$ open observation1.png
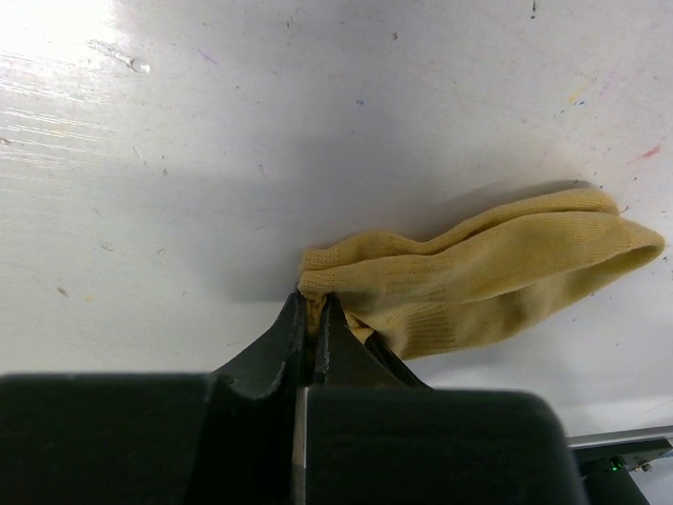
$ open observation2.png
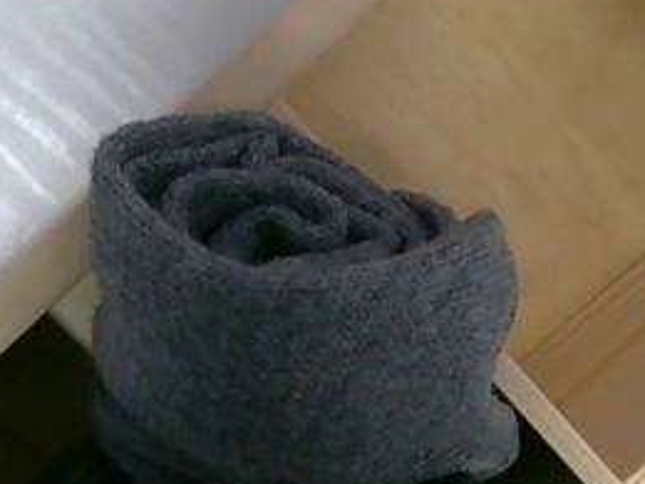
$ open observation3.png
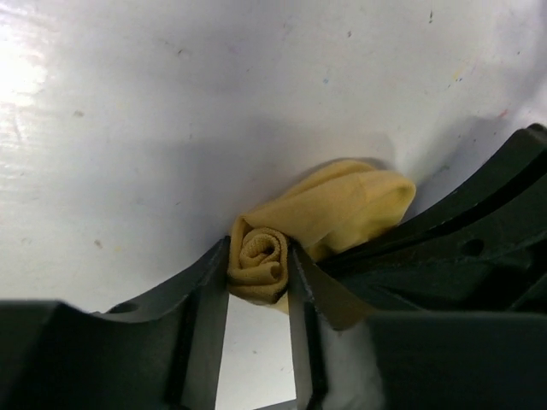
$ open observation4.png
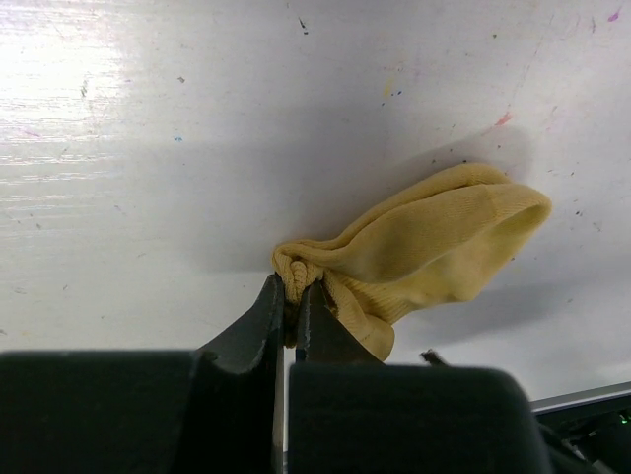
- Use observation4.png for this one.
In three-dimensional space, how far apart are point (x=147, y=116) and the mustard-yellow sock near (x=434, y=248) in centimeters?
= 9.7
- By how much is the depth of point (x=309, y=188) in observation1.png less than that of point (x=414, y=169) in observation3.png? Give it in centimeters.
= 4.9
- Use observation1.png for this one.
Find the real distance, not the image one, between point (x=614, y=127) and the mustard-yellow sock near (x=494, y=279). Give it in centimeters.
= 6.2
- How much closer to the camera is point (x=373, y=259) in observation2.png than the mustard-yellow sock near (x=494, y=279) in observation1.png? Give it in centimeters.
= 2.4
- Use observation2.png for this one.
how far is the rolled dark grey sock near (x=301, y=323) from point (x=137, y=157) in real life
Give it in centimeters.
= 3.2
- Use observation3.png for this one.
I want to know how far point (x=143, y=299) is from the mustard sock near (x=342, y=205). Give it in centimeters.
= 8.2
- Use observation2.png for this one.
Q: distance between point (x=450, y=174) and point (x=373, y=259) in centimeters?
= 6.4
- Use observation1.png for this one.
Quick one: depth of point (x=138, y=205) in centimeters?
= 11.3
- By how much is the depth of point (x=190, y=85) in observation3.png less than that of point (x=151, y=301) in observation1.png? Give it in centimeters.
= 3.1
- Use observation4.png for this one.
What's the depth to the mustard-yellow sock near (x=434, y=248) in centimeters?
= 12.9
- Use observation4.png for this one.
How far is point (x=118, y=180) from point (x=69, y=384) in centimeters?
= 9.9
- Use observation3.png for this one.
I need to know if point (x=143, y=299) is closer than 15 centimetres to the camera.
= Yes.
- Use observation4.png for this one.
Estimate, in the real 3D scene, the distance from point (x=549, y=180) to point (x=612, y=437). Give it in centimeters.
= 34.1
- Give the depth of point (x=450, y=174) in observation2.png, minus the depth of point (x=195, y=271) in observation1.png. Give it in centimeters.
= 3.8
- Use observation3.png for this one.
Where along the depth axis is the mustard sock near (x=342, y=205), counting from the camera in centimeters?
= 13.3
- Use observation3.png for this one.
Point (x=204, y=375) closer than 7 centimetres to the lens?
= No.
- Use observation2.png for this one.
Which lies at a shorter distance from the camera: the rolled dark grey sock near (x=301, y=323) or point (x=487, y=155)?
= rolled dark grey sock near (x=301, y=323)
